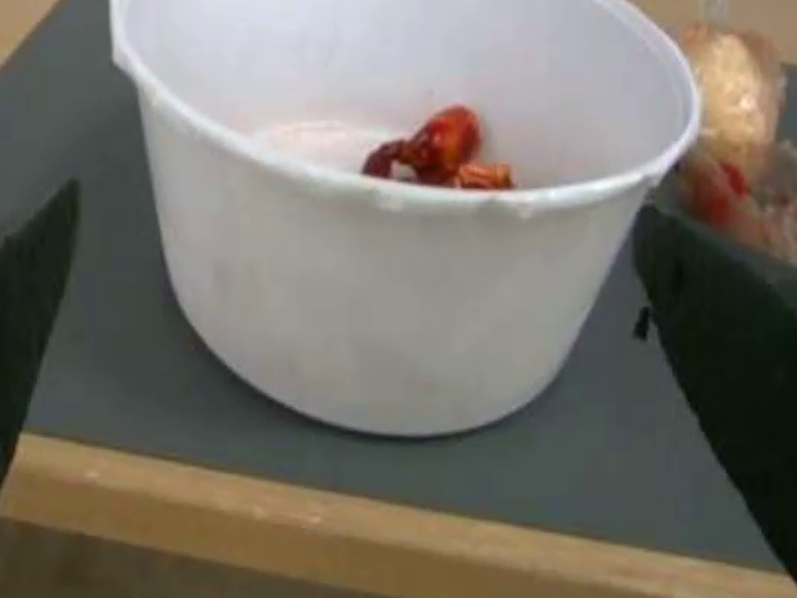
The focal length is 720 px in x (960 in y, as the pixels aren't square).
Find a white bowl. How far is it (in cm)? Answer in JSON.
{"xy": [389, 307], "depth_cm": 24.1}
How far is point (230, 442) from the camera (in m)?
0.272
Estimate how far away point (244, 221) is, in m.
0.239
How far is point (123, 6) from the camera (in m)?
0.284
